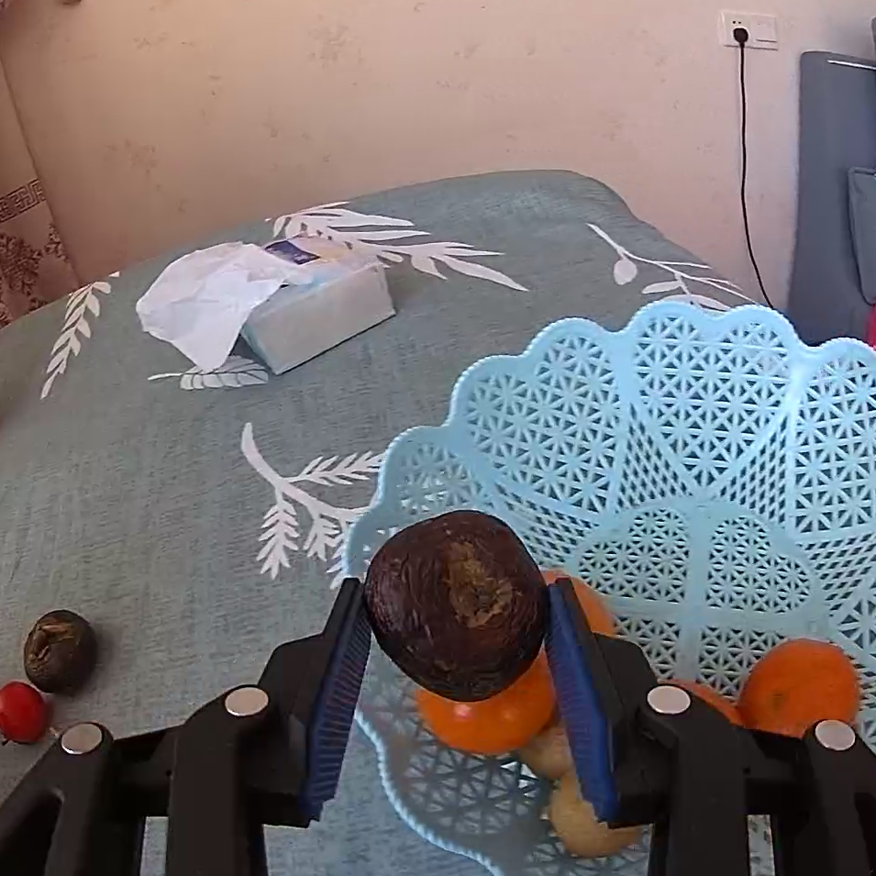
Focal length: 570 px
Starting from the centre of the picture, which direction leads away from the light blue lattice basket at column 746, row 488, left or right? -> Left
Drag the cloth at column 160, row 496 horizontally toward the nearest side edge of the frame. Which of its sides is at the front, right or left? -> Left
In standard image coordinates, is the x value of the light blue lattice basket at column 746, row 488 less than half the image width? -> No
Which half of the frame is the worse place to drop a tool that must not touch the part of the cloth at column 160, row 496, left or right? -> Left
